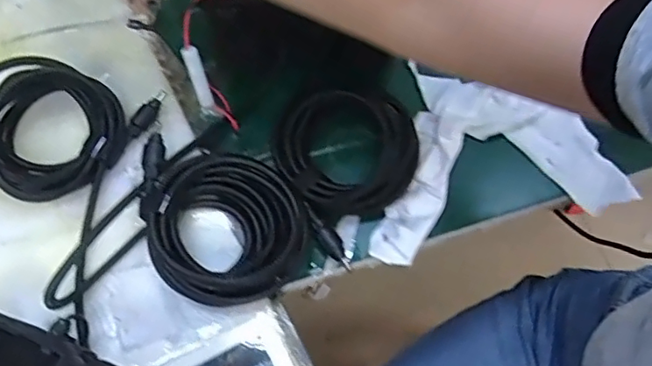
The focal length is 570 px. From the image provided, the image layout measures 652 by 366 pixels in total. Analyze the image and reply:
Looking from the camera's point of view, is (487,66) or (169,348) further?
(169,348)

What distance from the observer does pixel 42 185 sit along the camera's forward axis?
1.495 ft

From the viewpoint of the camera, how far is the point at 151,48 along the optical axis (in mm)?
536

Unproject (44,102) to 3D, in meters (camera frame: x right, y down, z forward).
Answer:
(-0.246, -0.070, 0.496)

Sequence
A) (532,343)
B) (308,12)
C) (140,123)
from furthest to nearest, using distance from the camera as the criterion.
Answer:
(532,343), (140,123), (308,12)

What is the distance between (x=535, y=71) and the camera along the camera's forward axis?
333mm

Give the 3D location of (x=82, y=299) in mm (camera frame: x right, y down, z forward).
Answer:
(-189, 90, 441)

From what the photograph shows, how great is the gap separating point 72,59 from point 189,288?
0.837 ft

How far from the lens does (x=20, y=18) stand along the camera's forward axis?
55.2cm

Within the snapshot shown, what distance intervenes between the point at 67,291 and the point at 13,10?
29.9 centimetres

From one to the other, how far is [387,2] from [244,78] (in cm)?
16.5

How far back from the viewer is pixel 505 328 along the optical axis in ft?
1.863

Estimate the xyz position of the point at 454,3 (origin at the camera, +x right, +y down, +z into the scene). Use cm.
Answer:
(7.8, -10.9, 34.5)

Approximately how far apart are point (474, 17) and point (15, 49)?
16.78 inches

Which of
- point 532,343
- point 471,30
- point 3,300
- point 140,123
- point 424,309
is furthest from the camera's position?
point 424,309

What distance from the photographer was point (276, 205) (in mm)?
462

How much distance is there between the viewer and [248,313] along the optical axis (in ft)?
1.429

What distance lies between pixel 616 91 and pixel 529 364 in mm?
348

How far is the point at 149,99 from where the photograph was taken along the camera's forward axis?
0.500 m

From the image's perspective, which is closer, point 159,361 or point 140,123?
point 159,361

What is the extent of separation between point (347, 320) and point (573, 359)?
0.623 meters

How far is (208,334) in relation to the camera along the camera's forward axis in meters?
0.433

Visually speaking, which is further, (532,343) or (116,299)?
(532,343)
